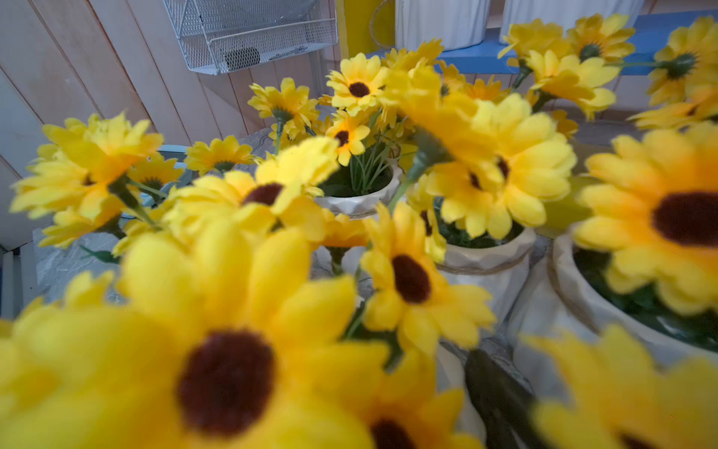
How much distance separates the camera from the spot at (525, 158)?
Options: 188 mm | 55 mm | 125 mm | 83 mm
83 mm
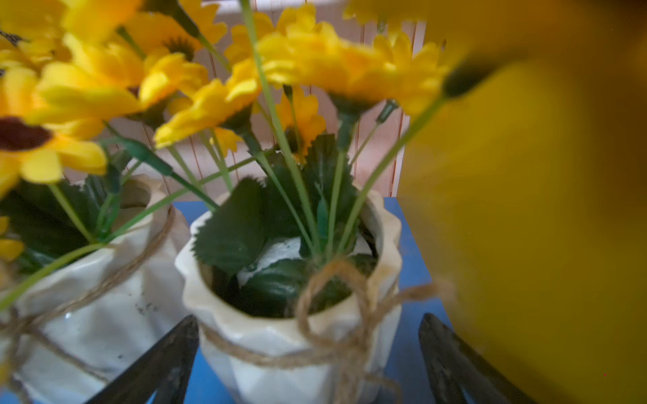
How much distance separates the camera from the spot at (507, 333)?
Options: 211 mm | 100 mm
100 mm
